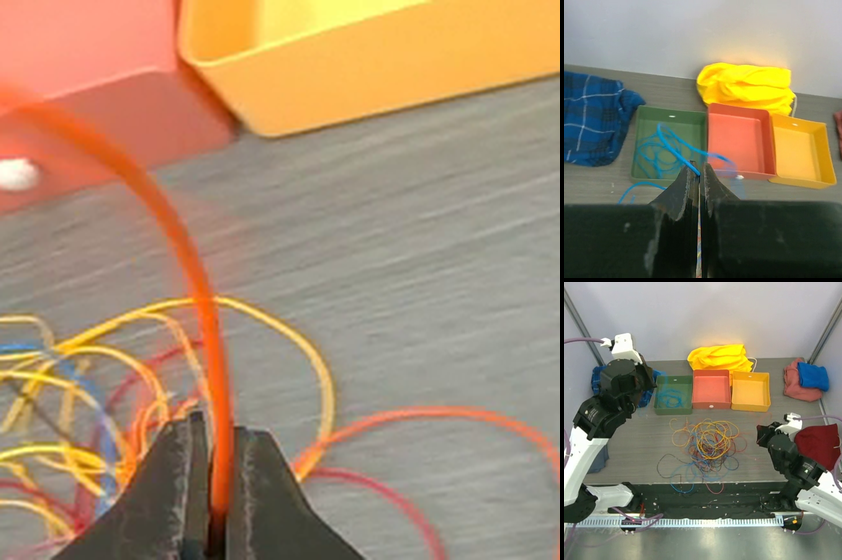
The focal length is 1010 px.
Who's closer to the camera, pixel (211, 481) or pixel (468, 155)?
A. pixel (211, 481)
B. pixel (468, 155)
A

How much distance lies between pixel (481, 34) and pixel (21, 245), point to point?
A. 13cm
B. 22cm
B

Has pixel (21, 245) got more than 21cm of space between it and the camera?
A. Yes
B. No
A

How far back from the lens is pixel (512, 394)?
A. 34cm
B. 10cm
C. 62cm
D. 18cm
A

Distance of pixel (186, 209) from the lens?
A. 9cm
B. 43cm
C. 20cm
B

Estimate how far pixel (186, 209) lies from pixel (211, 481) in the physical scene.
A. 31cm
B. 16cm
A

Range to pixel (481, 34)?
A. 25cm
B. 50cm
C. 36cm
D. 70cm
C

How far is pixel (165, 327) from where the picture was taken?
A. 26cm
B. 41cm
B

